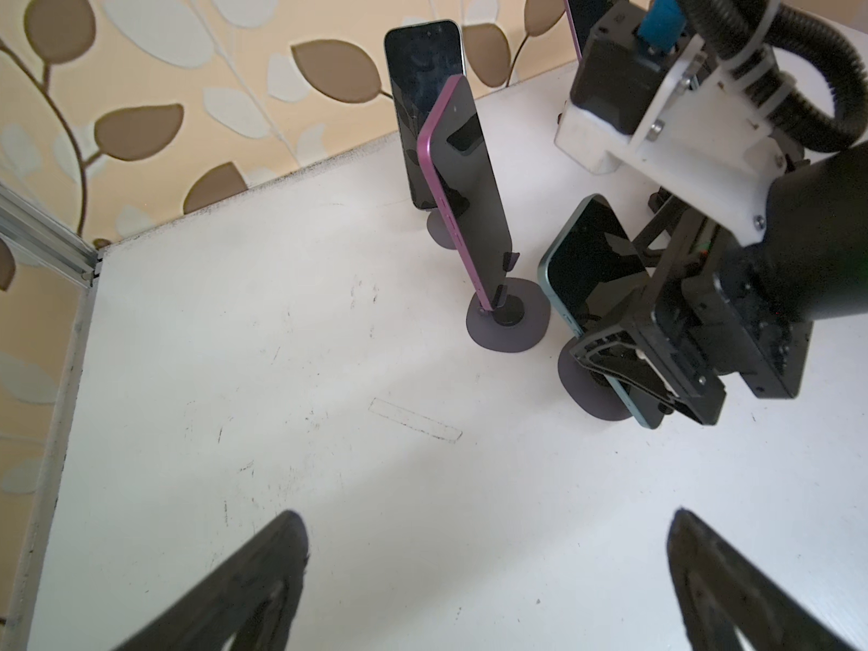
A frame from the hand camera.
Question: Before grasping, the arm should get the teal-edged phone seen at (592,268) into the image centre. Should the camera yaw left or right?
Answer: right

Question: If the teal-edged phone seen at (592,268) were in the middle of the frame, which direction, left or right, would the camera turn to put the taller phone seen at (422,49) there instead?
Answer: left

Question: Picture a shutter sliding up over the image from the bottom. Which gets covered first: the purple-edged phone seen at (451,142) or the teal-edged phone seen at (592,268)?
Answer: the teal-edged phone

